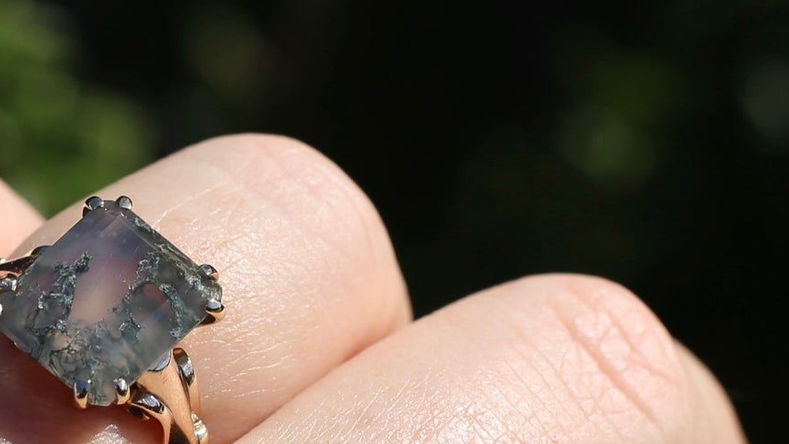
**Estimate the distance from the camera to point column 767, row 242. [centimetres] A rough figure will do. Use a full sentence.**
Point column 767, row 242 sits 18 cm from the camera.

**What's the distance from my viewpoint to the ring at pixel column 110, row 317 in centimetres? A rough figure will do. Use a full sentence.**
Looking through the camera, the ring at pixel column 110, row 317 is about 12 cm away.

**What's the distance from my viewpoint to point column 354, row 330 in centimetres? A rough figure will do. Use a full sentence.**
Relative to the camera, point column 354, row 330 sits at a depth of 13 cm.

